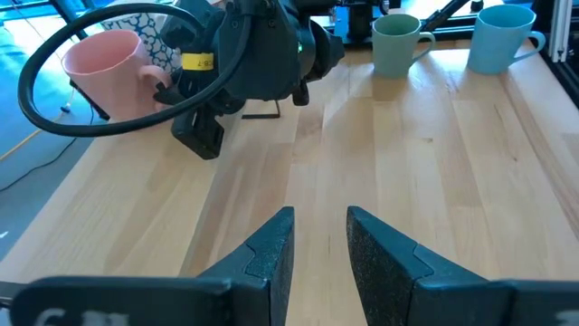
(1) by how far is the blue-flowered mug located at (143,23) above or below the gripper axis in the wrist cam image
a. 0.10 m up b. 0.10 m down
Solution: a.
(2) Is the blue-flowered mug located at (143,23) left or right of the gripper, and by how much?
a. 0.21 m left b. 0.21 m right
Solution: a.
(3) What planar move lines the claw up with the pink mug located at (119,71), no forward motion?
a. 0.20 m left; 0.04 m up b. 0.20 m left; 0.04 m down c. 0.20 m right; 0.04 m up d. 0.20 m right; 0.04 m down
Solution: a.
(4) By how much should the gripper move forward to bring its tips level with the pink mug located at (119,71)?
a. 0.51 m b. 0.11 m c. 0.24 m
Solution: c.
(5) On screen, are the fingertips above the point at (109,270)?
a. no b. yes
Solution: b.
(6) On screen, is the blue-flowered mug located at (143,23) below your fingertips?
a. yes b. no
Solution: b.
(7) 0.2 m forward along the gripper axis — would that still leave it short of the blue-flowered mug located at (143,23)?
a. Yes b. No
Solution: a.
